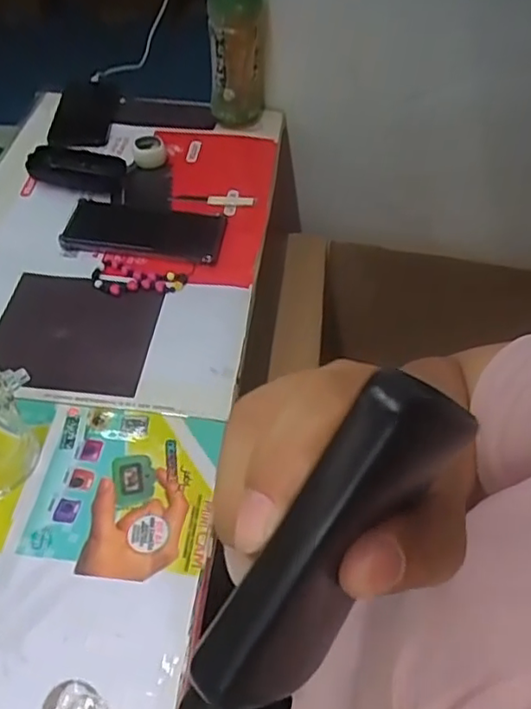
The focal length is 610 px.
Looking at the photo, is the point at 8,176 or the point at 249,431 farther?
the point at 8,176

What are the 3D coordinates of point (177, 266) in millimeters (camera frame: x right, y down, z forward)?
(-90, -90, 627)

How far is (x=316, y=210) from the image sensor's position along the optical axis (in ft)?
3.534

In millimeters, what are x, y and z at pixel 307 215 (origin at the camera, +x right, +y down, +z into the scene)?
(75, -249, 1102)

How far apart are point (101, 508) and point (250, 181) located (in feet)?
1.353

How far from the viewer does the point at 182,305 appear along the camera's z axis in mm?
606

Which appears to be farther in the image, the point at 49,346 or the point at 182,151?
the point at 182,151

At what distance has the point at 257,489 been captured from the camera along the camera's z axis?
0.148 metres

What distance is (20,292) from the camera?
0.615 metres

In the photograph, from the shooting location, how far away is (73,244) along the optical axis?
2.092ft

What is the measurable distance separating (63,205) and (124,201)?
0.068 m

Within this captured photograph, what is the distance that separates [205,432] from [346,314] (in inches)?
19.54

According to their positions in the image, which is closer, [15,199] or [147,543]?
[147,543]

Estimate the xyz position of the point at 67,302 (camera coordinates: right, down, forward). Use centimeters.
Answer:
(-19.6, -5.2, 60.7)

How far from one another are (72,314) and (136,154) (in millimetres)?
233

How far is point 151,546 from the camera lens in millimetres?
438

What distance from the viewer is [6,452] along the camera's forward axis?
18.29 inches

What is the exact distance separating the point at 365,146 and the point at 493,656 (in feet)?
2.490

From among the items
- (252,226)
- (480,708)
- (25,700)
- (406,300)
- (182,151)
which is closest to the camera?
(480,708)

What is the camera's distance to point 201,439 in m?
0.495

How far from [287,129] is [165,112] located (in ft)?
0.544

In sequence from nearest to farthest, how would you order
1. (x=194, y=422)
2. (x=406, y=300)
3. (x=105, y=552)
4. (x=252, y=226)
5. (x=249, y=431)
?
(x=249, y=431) < (x=105, y=552) < (x=194, y=422) < (x=252, y=226) < (x=406, y=300)

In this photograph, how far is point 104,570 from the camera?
428mm
